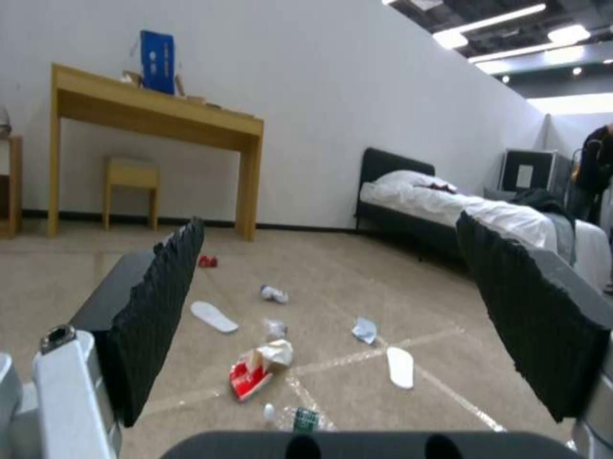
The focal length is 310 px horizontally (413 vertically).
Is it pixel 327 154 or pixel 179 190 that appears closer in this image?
pixel 179 190

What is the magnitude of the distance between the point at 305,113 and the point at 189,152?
1243mm

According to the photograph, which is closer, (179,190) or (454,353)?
(454,353)

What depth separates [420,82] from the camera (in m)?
4.280

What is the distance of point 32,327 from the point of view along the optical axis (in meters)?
1.078

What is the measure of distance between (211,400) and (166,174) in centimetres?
212.5

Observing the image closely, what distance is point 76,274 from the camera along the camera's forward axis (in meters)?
1.514

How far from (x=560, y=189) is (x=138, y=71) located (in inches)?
235.57

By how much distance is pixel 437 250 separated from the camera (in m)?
3.647

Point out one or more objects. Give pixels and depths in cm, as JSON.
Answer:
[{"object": "carton", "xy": [252, 373], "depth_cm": 99.2}, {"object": "sole", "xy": [400, 368], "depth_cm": 123.4}]

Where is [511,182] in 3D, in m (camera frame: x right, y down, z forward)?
(3.668, -0.629, 5.563)

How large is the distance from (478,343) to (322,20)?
110.40 inches

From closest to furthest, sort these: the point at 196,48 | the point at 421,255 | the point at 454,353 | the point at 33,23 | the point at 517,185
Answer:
the point at 454,353, the point at 33,23, the point at 196,48, the point at 421,255, the point at 517,185

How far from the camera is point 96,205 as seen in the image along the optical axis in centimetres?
241.2

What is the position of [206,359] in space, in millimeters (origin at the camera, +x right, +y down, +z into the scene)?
(-354, 345, 1087)

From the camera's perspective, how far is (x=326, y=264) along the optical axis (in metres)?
2.464

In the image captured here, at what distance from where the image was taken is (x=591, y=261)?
2.763m

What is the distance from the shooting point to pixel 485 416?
3.453 feet
